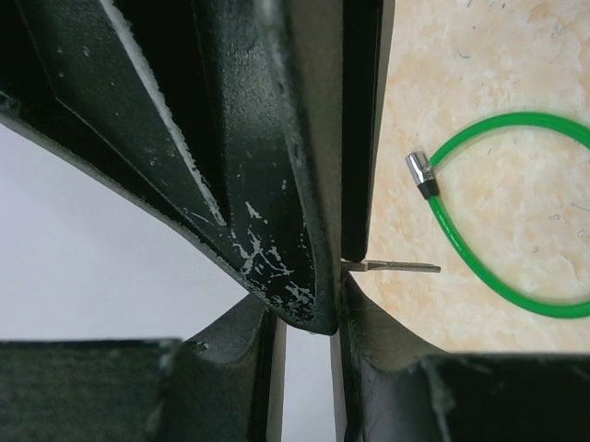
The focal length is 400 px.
Q: Which one is more distant from the lens: point [390, 215] or point [496, 130]?
A: point [390, 215]
Q: Ranking point [366, 54] and point [472, 233] by distance from the camera, which comes out farther?
A: point [472, 233]
Q: What is the depth value of point [11, 299], in m?
A: 0.557 m
